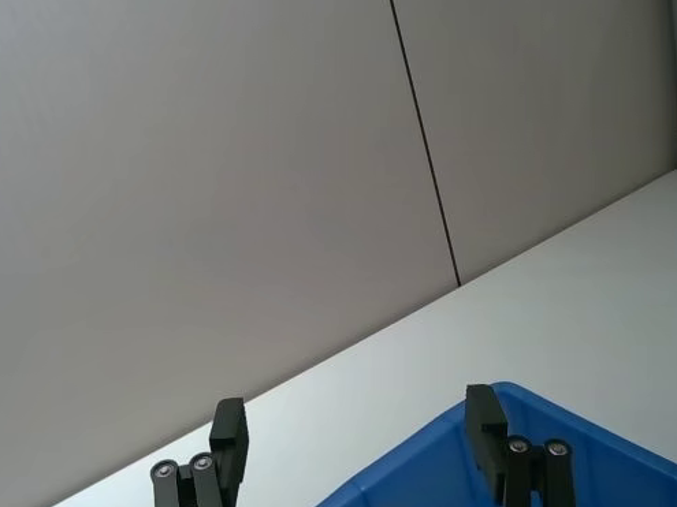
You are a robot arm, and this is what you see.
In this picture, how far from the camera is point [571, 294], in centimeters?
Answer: around 57 cm
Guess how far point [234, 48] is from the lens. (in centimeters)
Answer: around 49 cm
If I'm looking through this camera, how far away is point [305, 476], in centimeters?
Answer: around 43 cm
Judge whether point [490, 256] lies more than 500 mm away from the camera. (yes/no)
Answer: yes
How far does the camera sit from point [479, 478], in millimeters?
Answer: around 364 mm
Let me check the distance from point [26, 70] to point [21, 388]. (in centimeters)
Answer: around 26 cm
